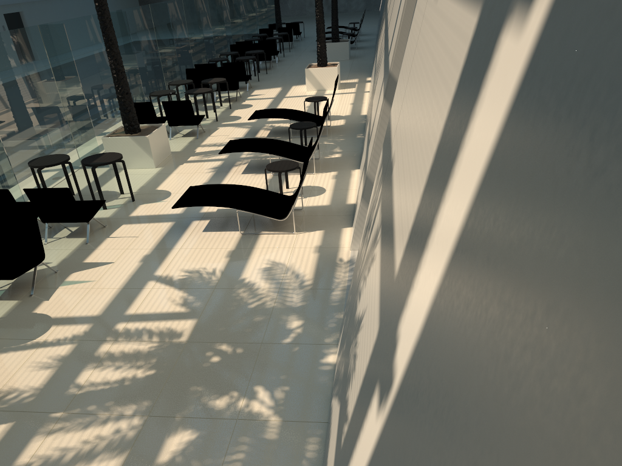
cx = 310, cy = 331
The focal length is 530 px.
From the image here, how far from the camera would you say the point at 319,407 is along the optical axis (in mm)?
4705

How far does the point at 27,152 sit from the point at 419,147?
9.62 metres

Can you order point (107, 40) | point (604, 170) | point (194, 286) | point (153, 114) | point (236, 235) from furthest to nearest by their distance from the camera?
point (153, 114) → point (107, 40) → point (236, 235) → point (194, 286) → point (604, 170)

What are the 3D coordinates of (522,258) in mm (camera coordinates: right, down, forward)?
(304, -105, 760)

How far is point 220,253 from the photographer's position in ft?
24.3

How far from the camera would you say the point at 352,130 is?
1240 centimetres

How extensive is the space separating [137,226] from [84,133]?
3.94 m

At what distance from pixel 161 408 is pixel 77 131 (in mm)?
8461

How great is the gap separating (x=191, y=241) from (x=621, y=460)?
7.76 meters

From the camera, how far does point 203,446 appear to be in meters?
4.41

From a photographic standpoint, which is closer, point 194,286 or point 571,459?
point 571,459

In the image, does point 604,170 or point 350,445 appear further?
point 350,445

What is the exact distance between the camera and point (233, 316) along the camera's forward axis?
604 cm

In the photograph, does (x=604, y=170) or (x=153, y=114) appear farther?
(x=153, y=114)

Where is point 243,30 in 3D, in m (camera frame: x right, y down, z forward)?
(-2.83, -12.60, 22.11)

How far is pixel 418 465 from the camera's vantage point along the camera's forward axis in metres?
1.13

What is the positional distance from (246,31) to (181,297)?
74.2ft

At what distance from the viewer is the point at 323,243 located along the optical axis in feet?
24.5

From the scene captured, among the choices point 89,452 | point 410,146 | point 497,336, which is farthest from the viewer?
point 89,452

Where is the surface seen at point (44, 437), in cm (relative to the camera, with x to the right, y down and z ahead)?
(-232, 93, 461)

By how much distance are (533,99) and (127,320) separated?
5.83 metres

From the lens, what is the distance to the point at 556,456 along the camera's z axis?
555 mm

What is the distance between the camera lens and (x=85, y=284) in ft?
22.7
